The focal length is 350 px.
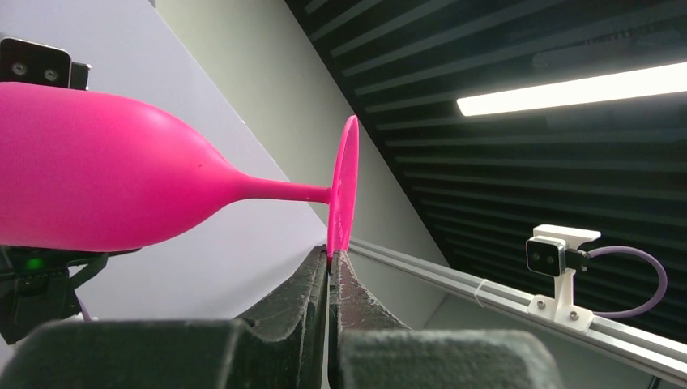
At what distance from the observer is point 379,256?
74.4 cm

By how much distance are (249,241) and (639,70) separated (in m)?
1.381

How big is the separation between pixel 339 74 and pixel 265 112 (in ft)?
1.999

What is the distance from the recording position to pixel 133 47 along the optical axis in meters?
0.687

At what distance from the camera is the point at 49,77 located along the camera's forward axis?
0.275 meters

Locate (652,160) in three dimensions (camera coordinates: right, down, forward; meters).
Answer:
(1.266, -0.157, 1.432)

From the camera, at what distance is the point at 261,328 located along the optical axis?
6.8cm

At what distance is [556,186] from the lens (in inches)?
72.54

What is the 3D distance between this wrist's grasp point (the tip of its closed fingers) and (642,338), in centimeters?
40.7

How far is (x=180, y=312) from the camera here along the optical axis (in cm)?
76.2

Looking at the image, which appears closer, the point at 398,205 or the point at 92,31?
the point at 92,31

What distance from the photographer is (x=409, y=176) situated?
8.861 feet

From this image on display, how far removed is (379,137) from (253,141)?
1.869 meters

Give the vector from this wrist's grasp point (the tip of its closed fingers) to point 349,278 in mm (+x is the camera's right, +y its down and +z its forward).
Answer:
(8, 0, -42)

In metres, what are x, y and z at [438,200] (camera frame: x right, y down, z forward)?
(0.690, 0.022, 2.671)

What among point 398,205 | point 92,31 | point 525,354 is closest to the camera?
point 525,354

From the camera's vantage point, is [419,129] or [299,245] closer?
[299,245]

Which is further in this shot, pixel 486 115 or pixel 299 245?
pixel 486 115

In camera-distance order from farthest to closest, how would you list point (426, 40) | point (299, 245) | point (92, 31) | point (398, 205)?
point (398, 205)
point (426, 40)
point (299, 245)
point (92, 31)

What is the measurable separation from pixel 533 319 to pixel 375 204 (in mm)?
2234

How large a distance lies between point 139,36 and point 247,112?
56.35 inches

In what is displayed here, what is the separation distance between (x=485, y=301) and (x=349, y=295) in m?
0.480

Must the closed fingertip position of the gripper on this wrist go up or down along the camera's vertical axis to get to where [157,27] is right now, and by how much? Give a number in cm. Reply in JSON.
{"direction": "up", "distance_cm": 37.3}

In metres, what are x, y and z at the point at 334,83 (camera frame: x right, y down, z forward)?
(-0.098, -0.808, 2.451)

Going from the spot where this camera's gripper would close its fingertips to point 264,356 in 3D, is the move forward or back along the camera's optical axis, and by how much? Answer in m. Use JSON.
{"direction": "back", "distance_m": 0.106}

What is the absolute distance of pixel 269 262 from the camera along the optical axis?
0.854 meters

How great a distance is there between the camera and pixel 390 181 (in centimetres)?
276.2
